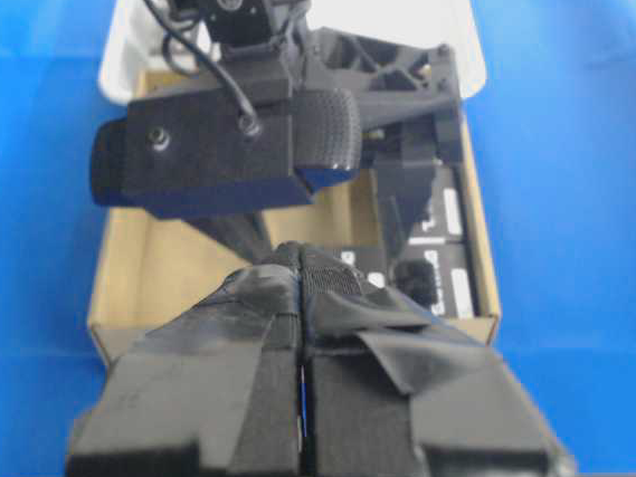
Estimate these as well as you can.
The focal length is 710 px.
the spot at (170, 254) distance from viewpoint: 48.6 cm
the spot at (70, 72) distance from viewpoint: 59.8 cm
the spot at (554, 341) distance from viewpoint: 45.1 cm
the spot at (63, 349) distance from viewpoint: 44.4 cm
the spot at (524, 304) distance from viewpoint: 46.7 cm
